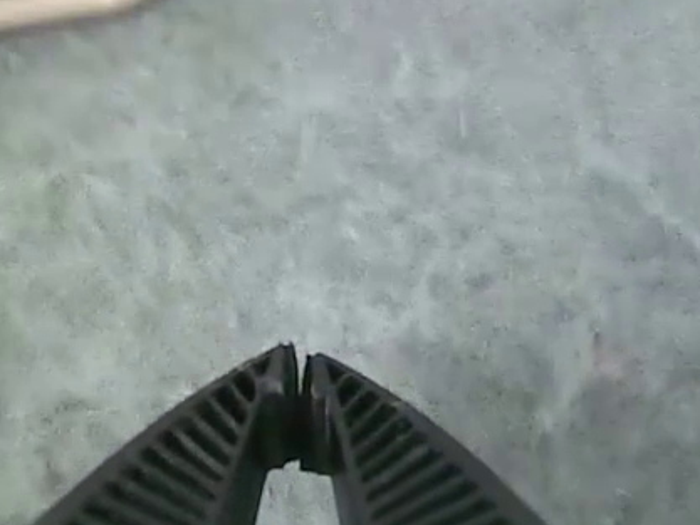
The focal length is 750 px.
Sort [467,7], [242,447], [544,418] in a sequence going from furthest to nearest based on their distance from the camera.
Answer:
1. [467,7]
2. [544,418]
3. [242,447]

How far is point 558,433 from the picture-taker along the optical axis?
16.3 centimetres

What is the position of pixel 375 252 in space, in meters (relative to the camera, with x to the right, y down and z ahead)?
(0.006, -0.003, 0.189)

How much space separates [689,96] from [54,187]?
0.172 m

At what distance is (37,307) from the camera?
19.9 centimetres

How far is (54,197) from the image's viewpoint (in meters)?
0.212

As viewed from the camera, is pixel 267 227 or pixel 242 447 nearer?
pixel 242 447

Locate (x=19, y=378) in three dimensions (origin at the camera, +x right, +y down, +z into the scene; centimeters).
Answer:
(-8.3, 2.9, 19.1)

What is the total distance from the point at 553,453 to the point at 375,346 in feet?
0.150

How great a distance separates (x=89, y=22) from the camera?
23.9 centimetres

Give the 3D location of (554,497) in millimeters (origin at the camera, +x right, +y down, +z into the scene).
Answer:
(42, 49, 158)

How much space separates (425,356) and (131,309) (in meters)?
0.076

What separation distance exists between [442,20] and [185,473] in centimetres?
15.9

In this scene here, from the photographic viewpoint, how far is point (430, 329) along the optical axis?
17.8cm

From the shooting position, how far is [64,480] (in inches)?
6.99

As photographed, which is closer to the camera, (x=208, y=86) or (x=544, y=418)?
(x=544, y=418)

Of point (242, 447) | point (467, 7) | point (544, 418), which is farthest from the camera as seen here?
point (467, 7)

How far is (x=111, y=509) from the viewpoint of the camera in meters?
0.091

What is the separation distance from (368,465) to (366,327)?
0.079 m

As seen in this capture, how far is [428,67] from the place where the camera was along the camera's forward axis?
20.9 centimetres

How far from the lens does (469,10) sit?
0.704 feet

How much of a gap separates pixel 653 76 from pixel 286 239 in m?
0.104
